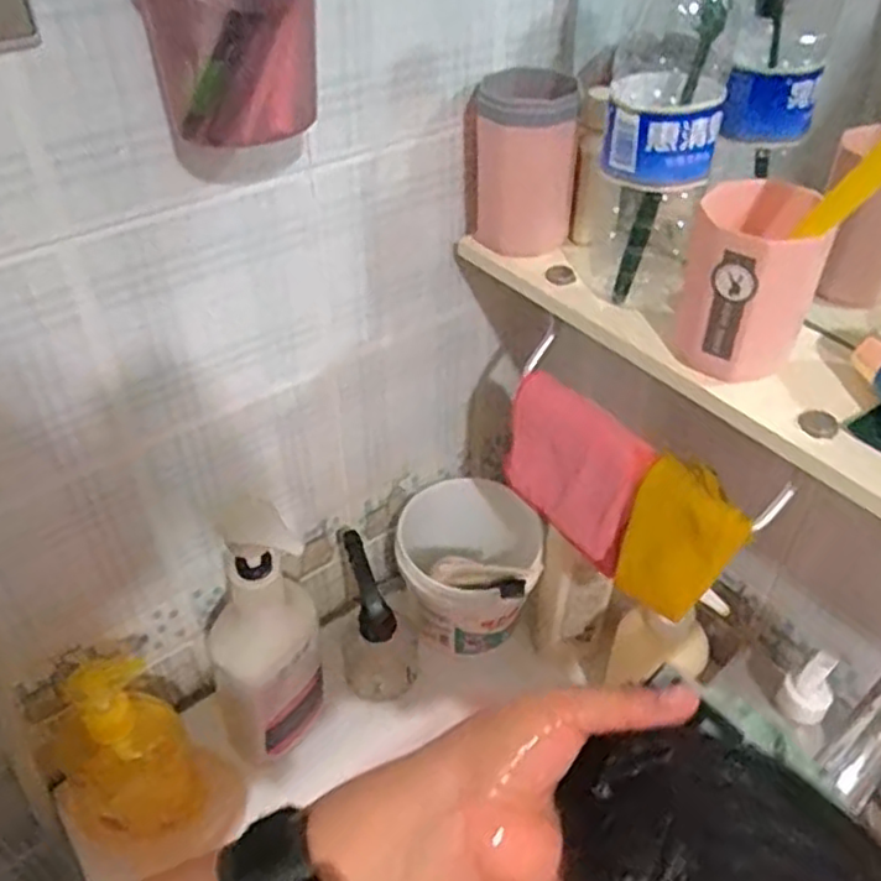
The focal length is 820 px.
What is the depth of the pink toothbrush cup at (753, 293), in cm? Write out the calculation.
Endpoints: (785, 182), (715, 379)
True size ~ 11.5 cm
Apparent size = sqrt((785 - 715)**2 + (379 - 182)**2) = 209 px
Distance = focal length * true size / apparent size = 820 * 11.5 / 209 = 45.1 cm
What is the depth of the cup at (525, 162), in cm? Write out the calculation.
Endpoints: (525, 66), (525, 257)
True size ~ 12.7 cm
Apparent size = 257 - 66 = 191 px
Distance = focal length * true size / apparent size = 820 * 12.7 / 191 = 54.5 cm
